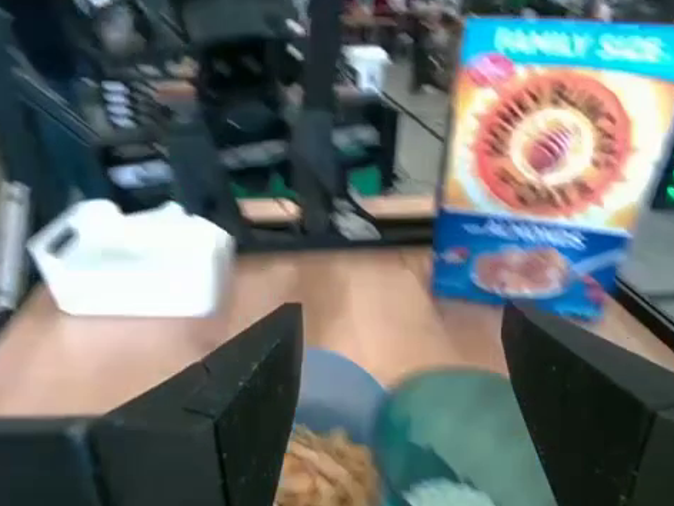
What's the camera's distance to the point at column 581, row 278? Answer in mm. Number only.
507
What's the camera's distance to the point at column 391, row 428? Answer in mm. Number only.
221
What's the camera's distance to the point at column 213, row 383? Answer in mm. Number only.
68
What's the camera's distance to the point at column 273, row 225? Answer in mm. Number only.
676
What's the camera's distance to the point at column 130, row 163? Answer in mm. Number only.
283
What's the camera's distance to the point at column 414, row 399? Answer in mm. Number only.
226
